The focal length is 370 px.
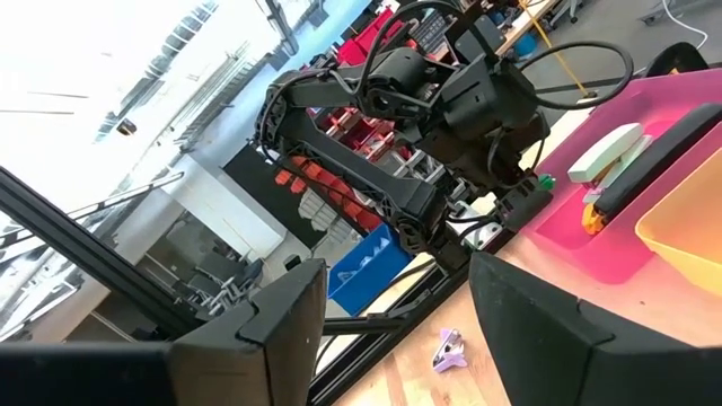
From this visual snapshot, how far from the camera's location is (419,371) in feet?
1.622

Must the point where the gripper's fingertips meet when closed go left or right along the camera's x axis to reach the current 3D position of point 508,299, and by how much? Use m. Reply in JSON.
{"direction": "right", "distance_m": 0.022}

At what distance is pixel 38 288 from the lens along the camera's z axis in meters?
4.156

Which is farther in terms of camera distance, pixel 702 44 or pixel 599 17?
pixel 599 17

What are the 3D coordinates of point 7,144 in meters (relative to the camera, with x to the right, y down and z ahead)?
(-3.158, -0.535, 3.207)

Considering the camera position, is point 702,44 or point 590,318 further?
point 702,44

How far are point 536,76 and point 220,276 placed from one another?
164.09 inches

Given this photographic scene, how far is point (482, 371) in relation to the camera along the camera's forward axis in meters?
0.415

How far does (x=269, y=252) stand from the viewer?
499.9 cm

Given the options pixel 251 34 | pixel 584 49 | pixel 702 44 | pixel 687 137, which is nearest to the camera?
pixel 687 137

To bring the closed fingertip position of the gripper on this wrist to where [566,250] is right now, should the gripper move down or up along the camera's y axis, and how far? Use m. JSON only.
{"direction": "down", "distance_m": 0.029}

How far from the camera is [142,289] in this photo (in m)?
0.522

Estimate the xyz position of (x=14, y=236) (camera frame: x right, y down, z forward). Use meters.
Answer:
(-3.176, 0.284, 3.285)

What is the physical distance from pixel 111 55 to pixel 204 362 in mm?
4369

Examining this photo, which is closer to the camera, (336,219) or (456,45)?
(456,45)

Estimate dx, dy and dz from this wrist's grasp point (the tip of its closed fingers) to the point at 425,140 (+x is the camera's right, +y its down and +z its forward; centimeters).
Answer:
(5.8, -8.9, 28.6)

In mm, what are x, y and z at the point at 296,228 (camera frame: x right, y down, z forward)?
(-814, 286, 4471)

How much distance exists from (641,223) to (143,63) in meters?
4.488

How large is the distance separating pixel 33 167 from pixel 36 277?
57.43 inches

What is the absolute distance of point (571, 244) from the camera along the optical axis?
0.451 meters

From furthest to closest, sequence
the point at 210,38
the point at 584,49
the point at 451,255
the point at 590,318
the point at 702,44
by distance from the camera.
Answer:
the point at 210,38 > the point at 584,49 > the point at 702,44 > the point at 451,255 > the point at 590,318

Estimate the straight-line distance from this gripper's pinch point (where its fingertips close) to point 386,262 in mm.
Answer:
2096

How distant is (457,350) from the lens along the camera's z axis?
448 mm

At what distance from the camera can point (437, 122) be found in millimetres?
382

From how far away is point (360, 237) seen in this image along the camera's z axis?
9.194 ft

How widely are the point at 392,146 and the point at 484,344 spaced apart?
1807 millimetres

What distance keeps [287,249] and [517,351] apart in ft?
16.649
